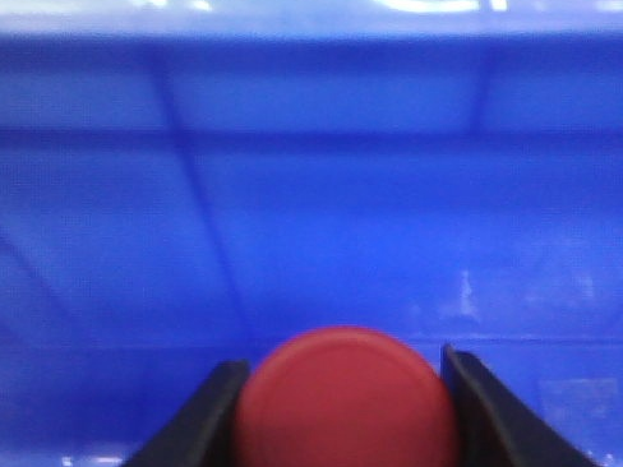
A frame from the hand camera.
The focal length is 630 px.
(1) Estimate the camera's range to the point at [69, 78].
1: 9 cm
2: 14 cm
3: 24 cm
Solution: 2
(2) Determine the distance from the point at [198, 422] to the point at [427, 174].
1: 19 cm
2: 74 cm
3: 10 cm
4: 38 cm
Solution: 3
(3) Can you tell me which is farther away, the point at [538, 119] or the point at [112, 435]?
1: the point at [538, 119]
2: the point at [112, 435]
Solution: 2
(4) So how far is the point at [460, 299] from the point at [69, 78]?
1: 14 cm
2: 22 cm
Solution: 1
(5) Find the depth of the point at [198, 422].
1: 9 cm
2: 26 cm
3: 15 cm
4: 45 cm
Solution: 1
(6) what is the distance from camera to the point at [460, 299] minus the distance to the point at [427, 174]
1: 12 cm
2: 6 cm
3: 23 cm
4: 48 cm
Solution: 2
